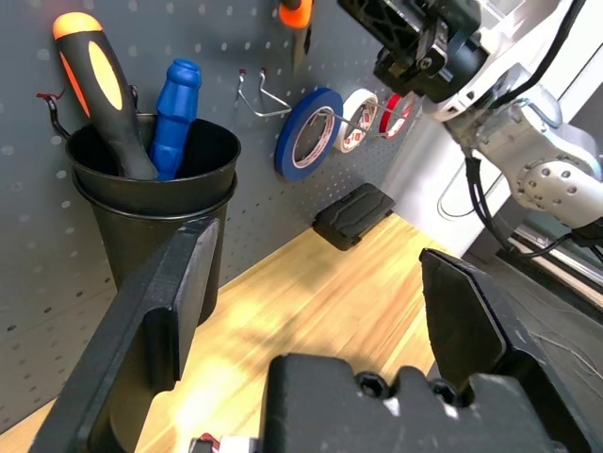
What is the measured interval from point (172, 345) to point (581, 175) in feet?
1.032

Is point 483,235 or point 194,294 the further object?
point 483,235

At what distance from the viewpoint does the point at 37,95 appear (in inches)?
7.81

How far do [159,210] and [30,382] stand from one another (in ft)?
0.887

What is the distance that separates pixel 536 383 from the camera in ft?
0.249

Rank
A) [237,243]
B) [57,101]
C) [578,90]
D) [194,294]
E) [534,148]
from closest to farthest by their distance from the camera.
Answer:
[194,294] < [57,101] < [534,148] < [237,243] < [578,90]

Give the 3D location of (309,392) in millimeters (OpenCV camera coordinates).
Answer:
(2, 26, 59)

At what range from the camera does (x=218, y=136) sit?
0.745 feet

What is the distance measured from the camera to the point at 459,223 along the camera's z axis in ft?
3.527

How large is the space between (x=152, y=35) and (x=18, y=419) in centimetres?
35.9

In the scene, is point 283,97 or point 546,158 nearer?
point 546,158

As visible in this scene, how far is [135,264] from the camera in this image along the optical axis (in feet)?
0.666

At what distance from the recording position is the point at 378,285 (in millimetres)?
617

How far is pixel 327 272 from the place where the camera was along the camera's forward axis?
60.7cm

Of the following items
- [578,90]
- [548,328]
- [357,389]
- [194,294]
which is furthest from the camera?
[548,328]

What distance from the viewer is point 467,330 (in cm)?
9.7

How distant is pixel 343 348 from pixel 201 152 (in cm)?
36.5

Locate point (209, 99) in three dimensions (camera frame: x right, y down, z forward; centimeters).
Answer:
(-7.1, -10.4, 29.8)

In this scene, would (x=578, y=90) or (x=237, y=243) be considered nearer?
(x=237, y=243)

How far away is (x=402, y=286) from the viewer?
63.1 cm

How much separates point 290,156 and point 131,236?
26.5cm

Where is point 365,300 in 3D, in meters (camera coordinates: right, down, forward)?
(0.105, 0.111, 0.582)

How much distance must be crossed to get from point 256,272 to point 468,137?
36.1cm
